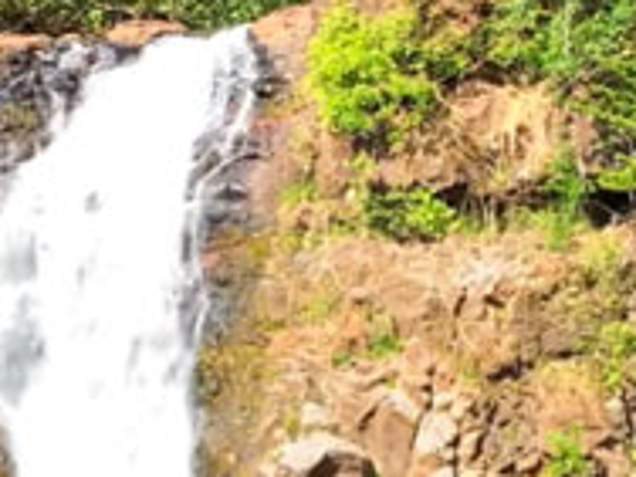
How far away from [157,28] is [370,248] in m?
6.76

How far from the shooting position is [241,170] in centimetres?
2410

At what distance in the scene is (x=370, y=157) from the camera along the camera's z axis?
23279mm

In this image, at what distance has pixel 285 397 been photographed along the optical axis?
21526 millimetres

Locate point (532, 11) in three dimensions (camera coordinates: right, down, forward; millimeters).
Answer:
(2375, -2508, 22970)

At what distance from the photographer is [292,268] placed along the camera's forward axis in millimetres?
22777

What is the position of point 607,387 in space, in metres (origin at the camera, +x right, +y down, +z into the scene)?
(2.88, 1.49, 20.39)

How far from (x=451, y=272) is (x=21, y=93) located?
282 inches

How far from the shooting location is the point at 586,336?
2068 centimetres

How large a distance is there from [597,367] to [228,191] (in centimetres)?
543

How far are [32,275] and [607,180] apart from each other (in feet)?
21.5

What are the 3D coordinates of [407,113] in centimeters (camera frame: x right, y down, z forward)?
(101, -141, 2329)

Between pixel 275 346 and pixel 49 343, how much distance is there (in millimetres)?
2622

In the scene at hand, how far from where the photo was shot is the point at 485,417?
2043cm

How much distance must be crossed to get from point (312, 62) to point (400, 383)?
16.4ft

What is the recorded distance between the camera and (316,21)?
25437 millimetres

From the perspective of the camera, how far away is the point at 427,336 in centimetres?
2123

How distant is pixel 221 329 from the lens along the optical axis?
22.6 meters
